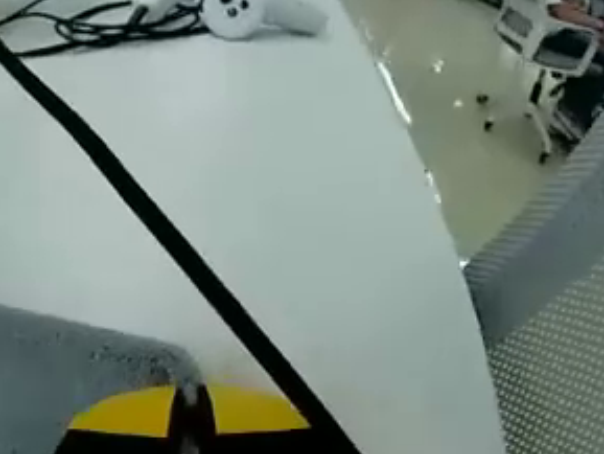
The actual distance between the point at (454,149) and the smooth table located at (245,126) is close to 196.7 cm.
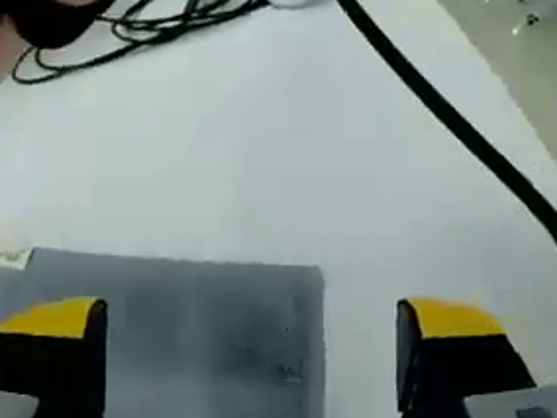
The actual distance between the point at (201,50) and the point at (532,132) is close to 28.4 cm.
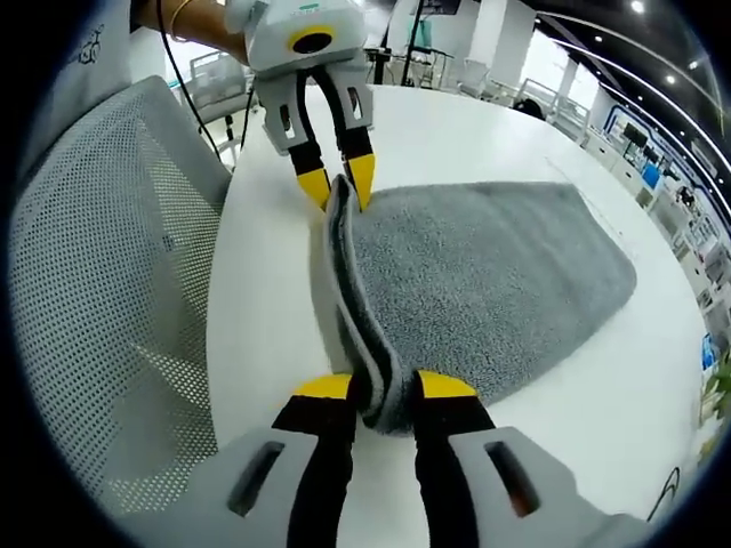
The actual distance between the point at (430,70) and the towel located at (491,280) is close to 247.4 cm.
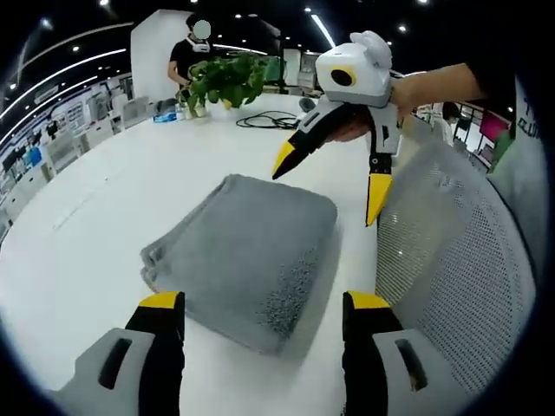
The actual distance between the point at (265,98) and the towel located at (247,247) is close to 137.1 cm.
